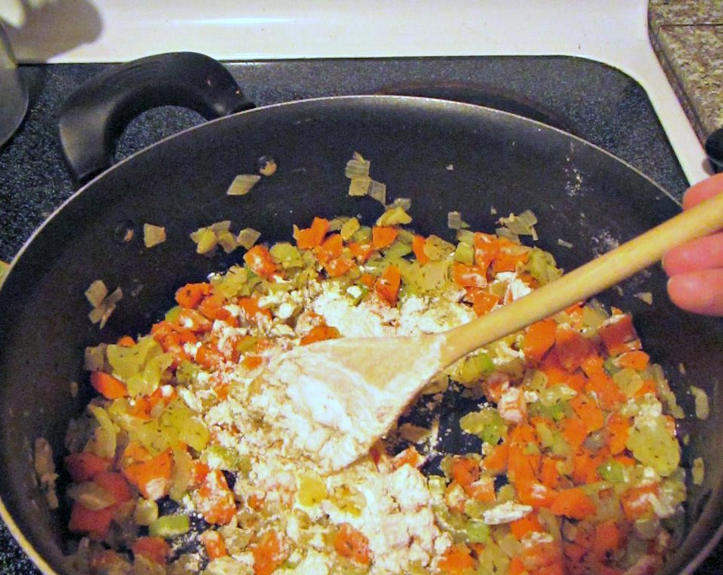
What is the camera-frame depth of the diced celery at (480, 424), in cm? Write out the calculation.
Edges: (466, 414), (505, 434)
Real size across the view ~ 2.1 cm
Size in pixels = sqrt((505 - 466)**2 + (434 - 414)**2) = 44 px
Focal length ~ 760 px
Distance from the camera = focal length * real size / size in pixels = 760 * 2.1 / 44 = 36.3 cm
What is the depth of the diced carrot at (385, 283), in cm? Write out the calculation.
Edges: (393, 265), (387, 304)
Real size across the view ~ 2.1 cm
Size in pixels = sqrt((393 - 387)**2 + (304 - 265)**2) = 39 px
Distance from the camera = focal length * real size / size in pixels = 760 * 2.1 / 39 = 40.9 cm
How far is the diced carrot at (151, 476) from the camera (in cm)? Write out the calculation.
Edges: (157, 455), (156, 500)
Real size across the view ~ 2.1 cm
Size in pixels = sqrt((157 - 156)**2 + (500 - 455)**2) = 45 px
Distance from the camera = focal length * real size / size in pixels = 760 * 2.1 / 45 = 35.5 cm
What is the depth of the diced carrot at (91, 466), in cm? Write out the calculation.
Edges: (66, 466), (111, 466)
Real size across the view ~ 2.0 cm
Size in pixels = 111 - 66 = 45 px
Distance from the camera = focal length * real size / size in pixels = 760 * 2.0 / 45 = 33.8 cm
